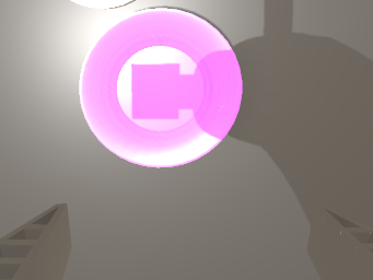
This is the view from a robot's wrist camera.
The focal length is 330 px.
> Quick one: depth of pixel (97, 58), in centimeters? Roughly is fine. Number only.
27
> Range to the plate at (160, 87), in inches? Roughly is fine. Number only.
12
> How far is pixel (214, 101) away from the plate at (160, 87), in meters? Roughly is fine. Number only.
0.05
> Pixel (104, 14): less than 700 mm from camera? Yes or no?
Yes.
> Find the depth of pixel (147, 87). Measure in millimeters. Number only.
295
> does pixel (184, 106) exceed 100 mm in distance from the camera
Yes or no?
Yes.
